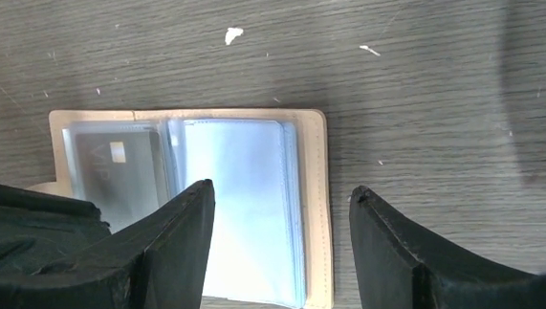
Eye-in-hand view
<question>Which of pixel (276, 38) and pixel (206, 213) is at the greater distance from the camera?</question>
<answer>Pixel (276, 38).</answer>
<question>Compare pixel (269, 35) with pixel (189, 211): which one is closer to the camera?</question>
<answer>Pixel (189, 211).</answer>
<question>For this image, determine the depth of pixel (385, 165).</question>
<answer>19.0 cm.</answer>
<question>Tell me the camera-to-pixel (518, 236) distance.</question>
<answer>18.1 cm.</answer>
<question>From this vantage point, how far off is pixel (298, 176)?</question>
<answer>19.4 cm.</answer>
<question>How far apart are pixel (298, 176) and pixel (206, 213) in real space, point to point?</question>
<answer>6.6 cm.</answer>
